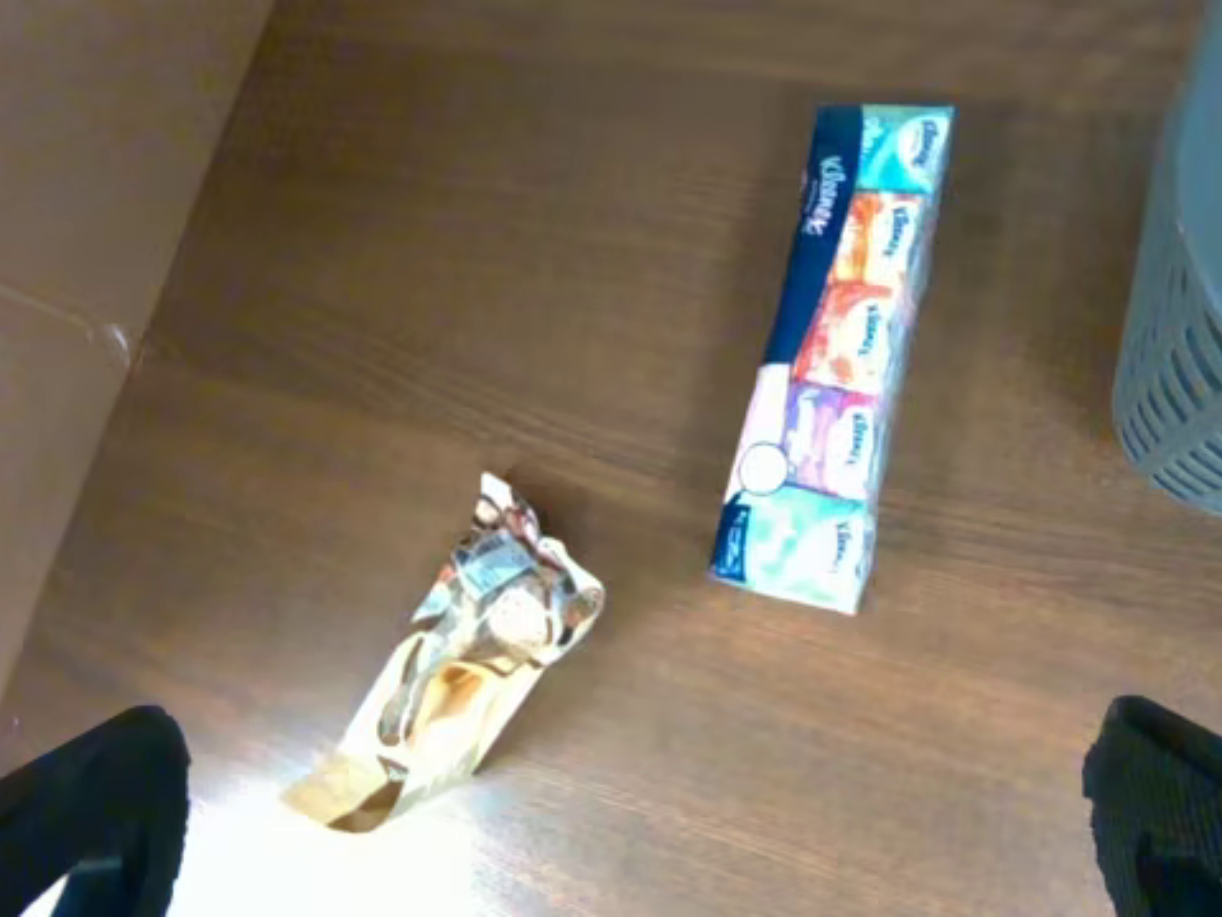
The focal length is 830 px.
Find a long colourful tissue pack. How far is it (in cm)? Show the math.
Position in the image: (808, 467)
Endpoints: (783, 597), (887, 106)
Apparent size = √((887 − 783)² + (597 − 106)²) = 502 px
Actual size ≈ 26.6 cm
Distance from the camera = focal length × actual size / apparent size = 830 × 26.6 / 502 = 44.0 cm
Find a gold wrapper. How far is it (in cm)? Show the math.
Position in the image: (507, 612)
Endpoints: (362, 832), (545, 538)
Apparent size = √((545 − 362)² + (832 − 538)²) = 346 px
Actual size ≈ 17.9 cm
Distance from the camera = focal length × actual size / apparent size = 830 × 17.9 / 346 = 42.9 cm
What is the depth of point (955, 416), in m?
0.46
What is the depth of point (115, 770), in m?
0.08
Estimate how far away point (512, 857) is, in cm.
46.2
